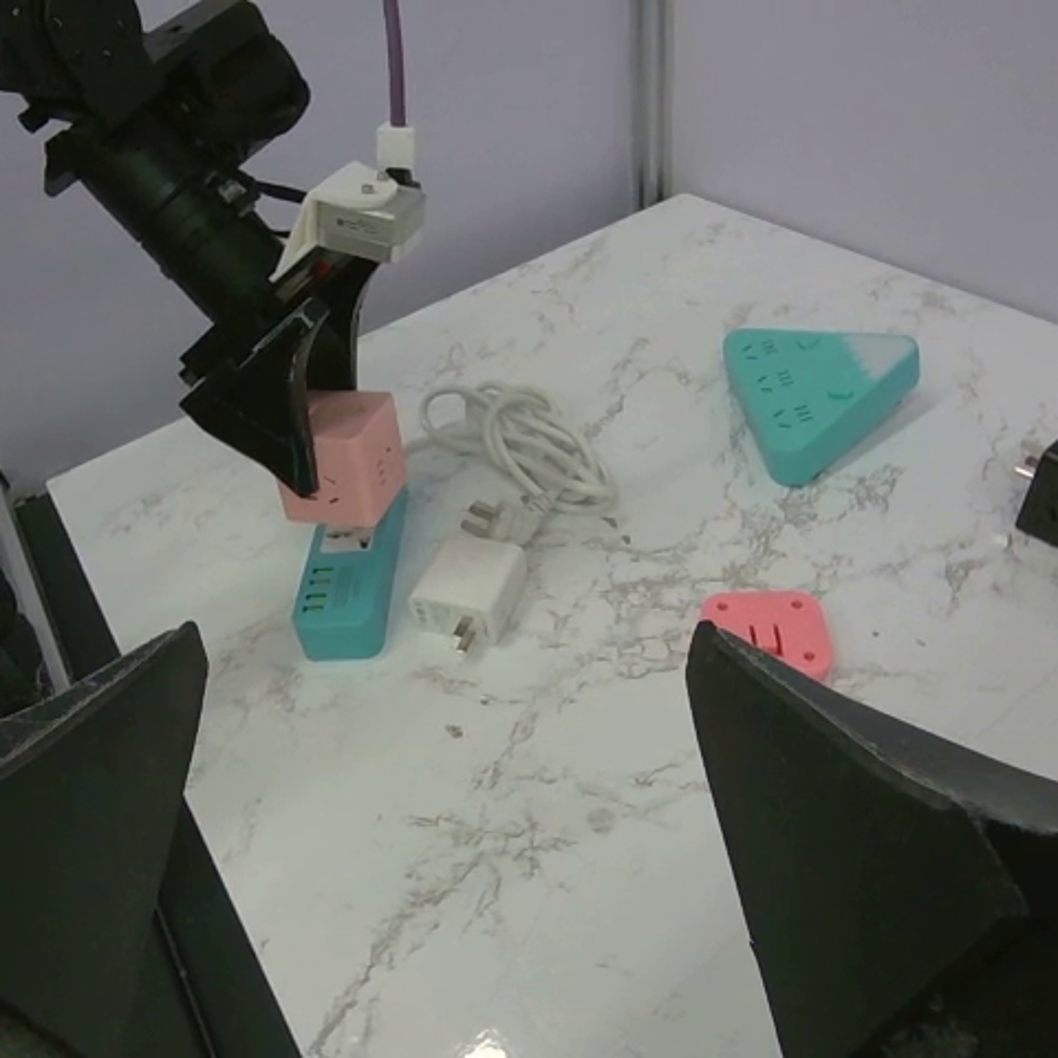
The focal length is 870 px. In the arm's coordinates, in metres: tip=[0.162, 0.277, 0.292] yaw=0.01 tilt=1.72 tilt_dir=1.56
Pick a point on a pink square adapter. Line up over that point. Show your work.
Pink square adapter: at (783, 622)
Where the gripper would land: below the image
Gap right in the image ≈ 0.144 m
Gap up in the image ≈ 0.223 m
Image right, in the arm's axes = (cos(yaw), sin(yaw)) = (cos(0.01), sin(0.01)) = (1.000, 0.010)
Image up, in the arm's axes = (-sin(yaw), cos(yaw)) = (-0.010, 1.000)
Move = gap right * image right + gap up * image up = 0.144 * (1.000, 0.010) + 0.223 * (-0.010, 1.000) = (0.142, 0.224) m
Goal = tip + move = (0.162, 0.277) + (0.142, 0.224) = (0.304, 0.501) m
Length of the move = sqrt(0.142^2 + 0.224^2) = 0.265 m
Already lined up (within 0.02 m)? 0.265 >= 0.02, so no
